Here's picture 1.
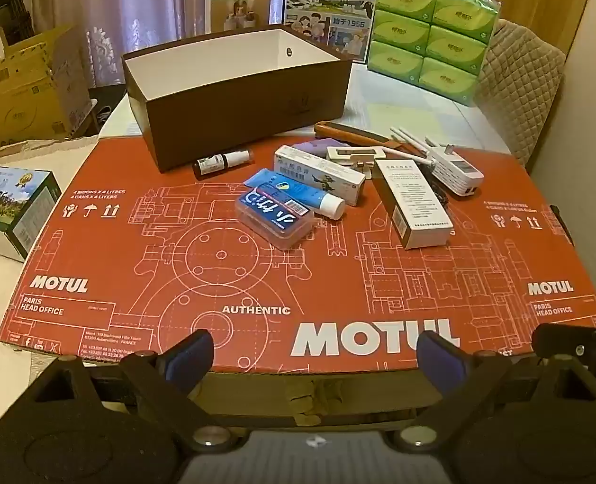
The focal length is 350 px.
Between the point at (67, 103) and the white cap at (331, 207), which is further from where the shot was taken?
the point at (67, 103)
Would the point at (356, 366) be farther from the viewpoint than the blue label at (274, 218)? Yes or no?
no
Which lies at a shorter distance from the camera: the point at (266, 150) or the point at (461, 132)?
the point at (266, 150)
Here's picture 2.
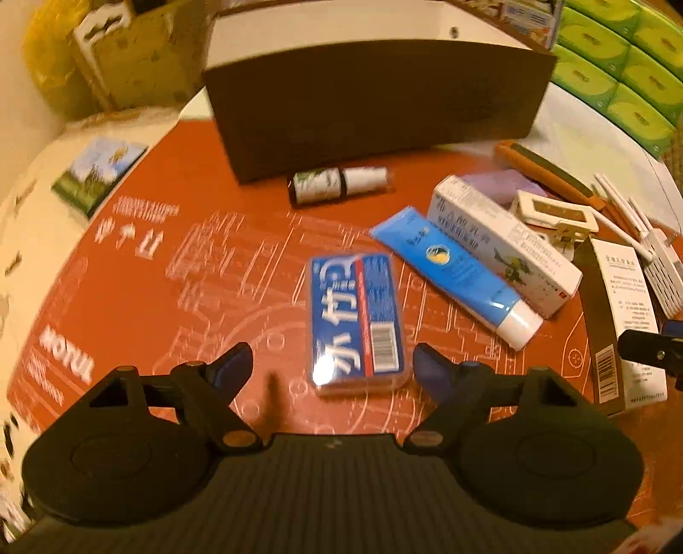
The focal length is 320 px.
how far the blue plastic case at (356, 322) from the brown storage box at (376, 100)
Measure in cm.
approx. 18.0 centimetres
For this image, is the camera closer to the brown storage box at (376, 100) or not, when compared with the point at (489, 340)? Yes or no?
no
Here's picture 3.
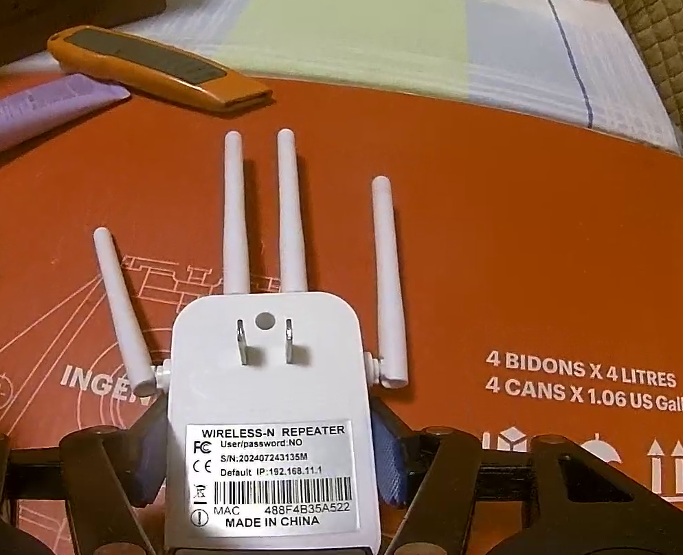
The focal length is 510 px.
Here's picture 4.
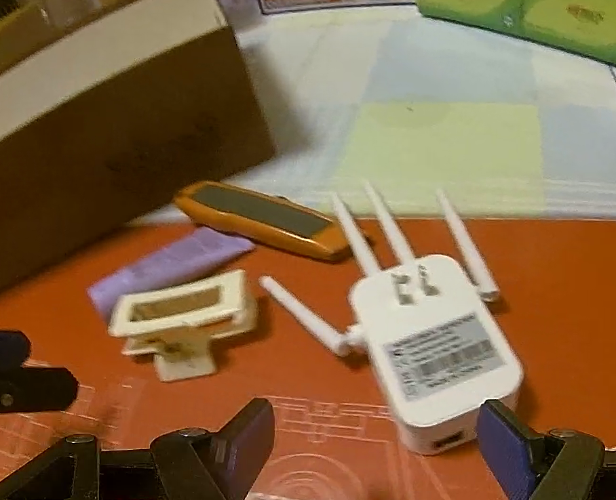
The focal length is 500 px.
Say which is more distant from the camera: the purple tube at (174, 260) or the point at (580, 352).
the purple tube at (174, 260)
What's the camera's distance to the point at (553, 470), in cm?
approx. 7.3 centimetres
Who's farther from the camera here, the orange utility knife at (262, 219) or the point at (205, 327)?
the orange utility knife at (262, 219)
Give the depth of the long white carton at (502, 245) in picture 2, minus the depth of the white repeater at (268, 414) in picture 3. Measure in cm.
7.5 centimetres
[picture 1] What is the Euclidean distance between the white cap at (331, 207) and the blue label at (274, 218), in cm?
approx. 7.4 centimetres
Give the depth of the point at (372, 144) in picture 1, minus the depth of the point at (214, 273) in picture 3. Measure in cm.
35.1 centimetres
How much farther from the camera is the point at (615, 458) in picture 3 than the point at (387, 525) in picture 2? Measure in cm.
13.0 centimetres
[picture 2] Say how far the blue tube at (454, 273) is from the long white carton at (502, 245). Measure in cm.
approx. 3.9 centimetres
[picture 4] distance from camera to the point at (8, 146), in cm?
approx. 31.2 centimetres
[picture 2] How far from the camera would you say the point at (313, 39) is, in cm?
approx. 37.0 centimetres
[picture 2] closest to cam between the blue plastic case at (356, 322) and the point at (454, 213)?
the blue plastic case at (356, 322)
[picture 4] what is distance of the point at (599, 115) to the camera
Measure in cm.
approx. 34.0 centimetres
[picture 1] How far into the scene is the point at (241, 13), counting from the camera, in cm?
approx. 64.5 centimetres
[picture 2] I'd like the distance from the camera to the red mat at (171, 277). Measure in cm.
approx. 22.8 centimetres
